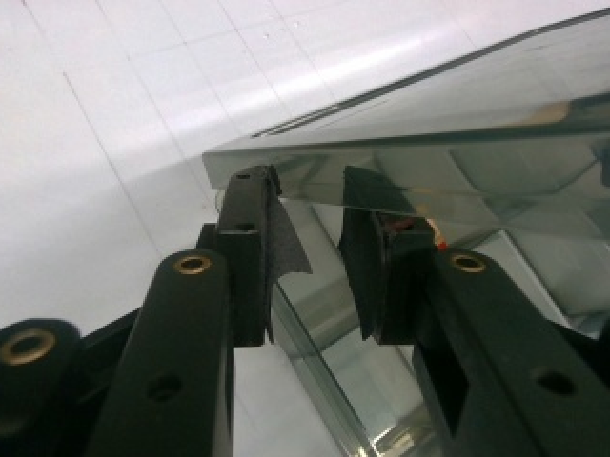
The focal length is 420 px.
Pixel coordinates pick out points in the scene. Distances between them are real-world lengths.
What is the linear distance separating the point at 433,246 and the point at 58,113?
174 mm

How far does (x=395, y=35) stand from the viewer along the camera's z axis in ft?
0.86

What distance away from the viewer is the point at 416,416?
181mm

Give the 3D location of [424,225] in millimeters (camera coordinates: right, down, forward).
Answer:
(25, -1, 89)

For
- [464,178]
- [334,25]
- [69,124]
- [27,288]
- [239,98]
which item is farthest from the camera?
[334,25]

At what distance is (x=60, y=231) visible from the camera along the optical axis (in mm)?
163

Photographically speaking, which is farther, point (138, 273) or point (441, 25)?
point (441, 25)

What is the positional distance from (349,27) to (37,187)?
0.638ft

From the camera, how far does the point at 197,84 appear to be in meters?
0.21

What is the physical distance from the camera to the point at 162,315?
0.07 metres

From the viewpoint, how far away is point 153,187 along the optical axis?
0.594 feet

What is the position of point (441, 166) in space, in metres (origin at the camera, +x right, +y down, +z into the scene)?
(0.025, -0.011, 0.076)

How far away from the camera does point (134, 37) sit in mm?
205

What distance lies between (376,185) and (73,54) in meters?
0.18

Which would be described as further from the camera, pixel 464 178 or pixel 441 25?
pixel 441 25

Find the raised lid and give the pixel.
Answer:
[492,115]

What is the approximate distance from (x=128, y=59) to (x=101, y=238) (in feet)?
0.31

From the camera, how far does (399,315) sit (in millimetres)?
90
